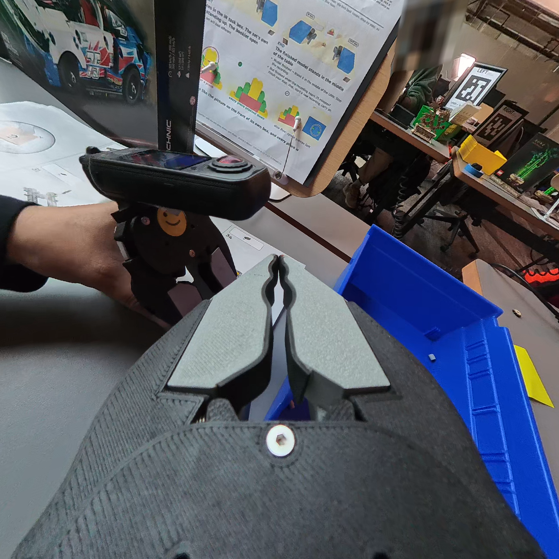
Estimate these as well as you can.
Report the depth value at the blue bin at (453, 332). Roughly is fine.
360 mm
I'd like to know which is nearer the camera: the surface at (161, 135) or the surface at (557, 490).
the surface at (557, 490)
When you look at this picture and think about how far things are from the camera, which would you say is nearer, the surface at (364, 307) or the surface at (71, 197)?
the surface at (71, 197)
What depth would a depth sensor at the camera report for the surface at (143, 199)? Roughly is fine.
146 mm
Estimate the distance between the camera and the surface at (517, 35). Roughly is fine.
4110 mm
